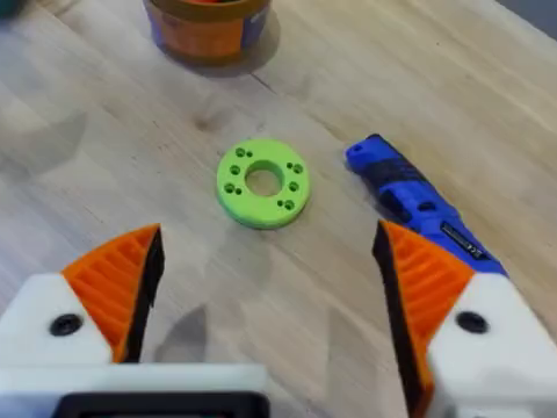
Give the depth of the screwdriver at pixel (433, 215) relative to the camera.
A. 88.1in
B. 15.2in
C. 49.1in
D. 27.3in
B.
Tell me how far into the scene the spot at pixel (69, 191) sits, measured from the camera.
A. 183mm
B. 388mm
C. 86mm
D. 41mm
B.
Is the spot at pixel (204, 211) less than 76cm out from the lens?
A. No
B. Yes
B.
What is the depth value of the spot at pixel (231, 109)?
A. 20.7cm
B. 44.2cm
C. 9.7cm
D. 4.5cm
B.
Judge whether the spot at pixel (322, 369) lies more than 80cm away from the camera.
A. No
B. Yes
A.
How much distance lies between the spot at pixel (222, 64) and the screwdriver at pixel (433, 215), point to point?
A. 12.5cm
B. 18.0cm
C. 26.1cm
C.
